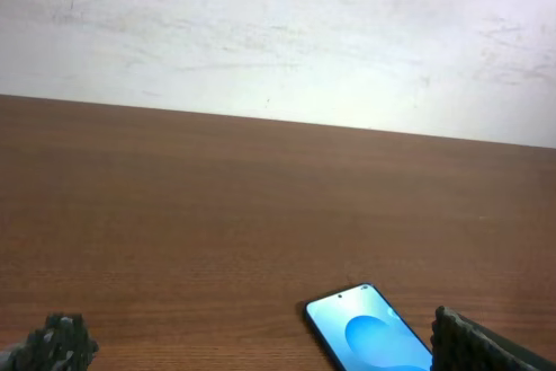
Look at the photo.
Work out how far the phone near (379, 354) is from the camera's viewpoint.
It's roughly 278mm from the lens.
Which way should you move, and how far in each direction, so you point directly at the phone near (379, 354)?
The move is 89mm right and 154mm down.
